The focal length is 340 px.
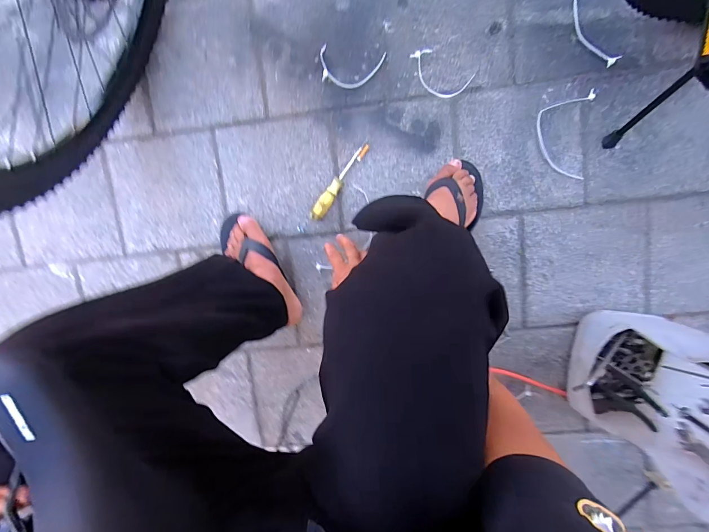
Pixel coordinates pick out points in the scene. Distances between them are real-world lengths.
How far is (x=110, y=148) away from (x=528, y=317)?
0.975m

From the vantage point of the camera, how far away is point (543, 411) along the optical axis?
2.522ft

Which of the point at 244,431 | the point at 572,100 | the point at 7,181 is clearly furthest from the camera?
the point at 244,431

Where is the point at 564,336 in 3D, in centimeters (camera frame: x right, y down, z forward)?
(45.4, 15.2, 73.8)

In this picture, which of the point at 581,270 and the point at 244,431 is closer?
the point at 581,270

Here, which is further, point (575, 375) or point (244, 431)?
point (244, 431)

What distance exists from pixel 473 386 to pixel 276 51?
0.723m

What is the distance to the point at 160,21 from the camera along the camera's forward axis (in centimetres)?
68.7

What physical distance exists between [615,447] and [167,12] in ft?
4.346

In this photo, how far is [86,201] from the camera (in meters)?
0.766

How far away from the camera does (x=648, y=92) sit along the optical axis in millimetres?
643

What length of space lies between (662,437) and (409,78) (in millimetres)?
842

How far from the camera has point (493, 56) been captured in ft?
2.157

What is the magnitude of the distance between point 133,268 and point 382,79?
685 millimetres

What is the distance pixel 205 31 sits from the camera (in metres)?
0.695

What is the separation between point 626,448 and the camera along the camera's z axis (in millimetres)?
742

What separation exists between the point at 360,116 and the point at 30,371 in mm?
639

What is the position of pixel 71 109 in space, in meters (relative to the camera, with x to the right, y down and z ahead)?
(-0.465, -0.258, 0.561)

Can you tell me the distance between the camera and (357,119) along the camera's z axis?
70.2 cm

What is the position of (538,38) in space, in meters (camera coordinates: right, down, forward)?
(0.348, -0.430, 0.646)

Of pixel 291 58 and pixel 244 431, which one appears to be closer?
pixel 291 58

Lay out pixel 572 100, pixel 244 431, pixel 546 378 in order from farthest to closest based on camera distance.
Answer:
pixel 244 431
pixel 546 378
pixel 572 100

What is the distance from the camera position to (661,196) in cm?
67.7
